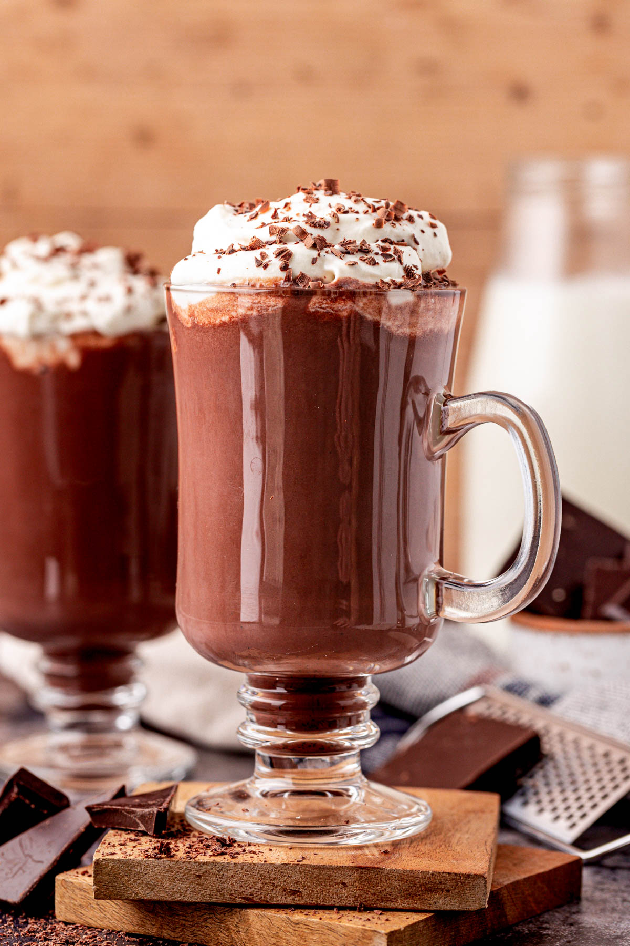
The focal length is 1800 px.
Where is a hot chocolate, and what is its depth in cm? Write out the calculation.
Position in the image: (323, 492)
Edges: (323, 842), (328, 180)
Size in pixels = sqrt((328 - 323)^2 + (842 - 180)^2) = 662 px
Physical size: about 17.3 cm
Distance from the camera = focal length * physical size / size in pixels = 1800 * 17.3 / 662 = 47.0 cm
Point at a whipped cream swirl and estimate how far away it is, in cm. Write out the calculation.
Position in the image: (316, 243)
Edges: (193, 245), (447, 241)
Size in pixels = sqrt((447 - 193)^2 + (245 - 241)^2) = 254 px
Physical size: about 6.6 cm
Distance from the camera = focal length * physical size / size in pixels = 1800 * 6.6 / 254 = 46.8 cm
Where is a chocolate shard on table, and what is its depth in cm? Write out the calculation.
Position in the image: (465, 755)
Edges: (371, 774), (539, 747)
Size in pixels = sqrt((539 - 371)^2 + (774 - 747)^2) = 170 px
Physical size: about 5.4 cm
Distance from the camera = focal length * physical size / size in pixels = 1800 * 5.4 / 170 = 57.2 cm
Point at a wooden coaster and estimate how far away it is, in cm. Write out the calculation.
Position in the image: (312, 867)
Edges: (94, 870), (493, 856)
Size in pixels = sqrt((493 - 94)^2 + (870 - 856)^2) = 399 px
Physical size: about 10.1 cm
Distance from the camera = focal length * physical size / size in pixels = 1800 * 10.1 / 399 = 45.6 cm
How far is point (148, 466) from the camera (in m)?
0.60
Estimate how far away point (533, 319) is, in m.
0.85
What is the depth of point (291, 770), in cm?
48.7
